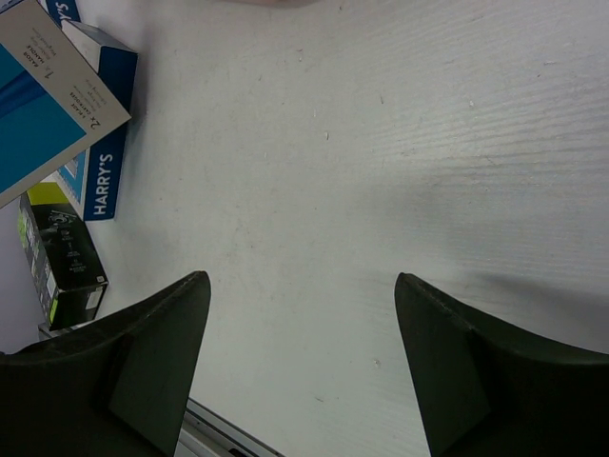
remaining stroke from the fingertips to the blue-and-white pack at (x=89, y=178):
21.2 centimetres
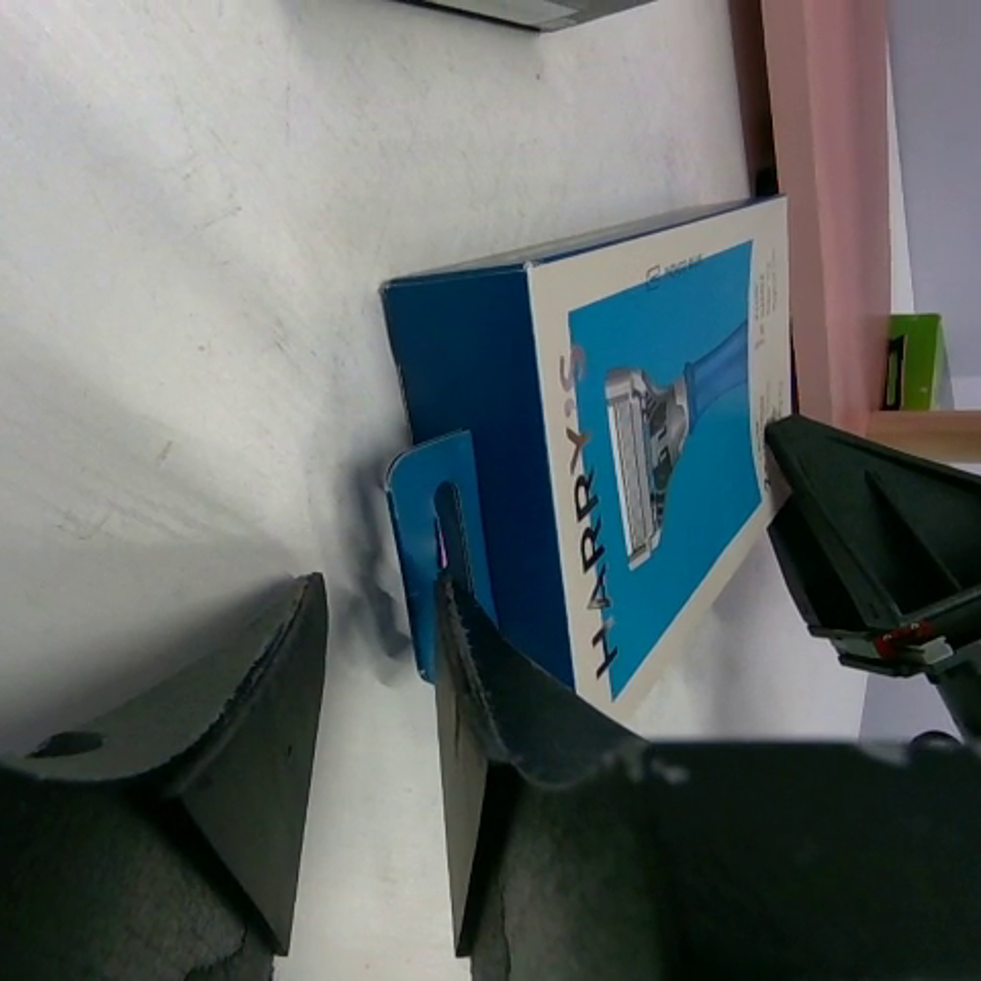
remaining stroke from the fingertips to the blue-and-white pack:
4.5 centimetres
